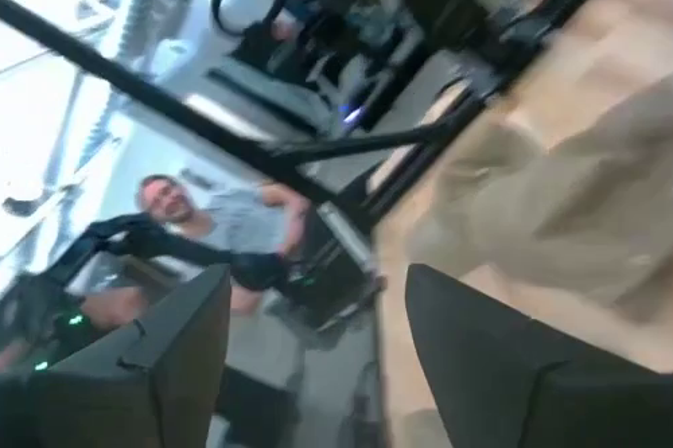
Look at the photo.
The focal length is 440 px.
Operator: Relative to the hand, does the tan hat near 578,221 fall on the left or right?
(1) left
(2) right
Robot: 2
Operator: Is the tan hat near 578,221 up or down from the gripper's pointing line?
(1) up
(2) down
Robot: 2
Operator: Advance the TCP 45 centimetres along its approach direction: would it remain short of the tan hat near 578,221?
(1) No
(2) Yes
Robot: 1
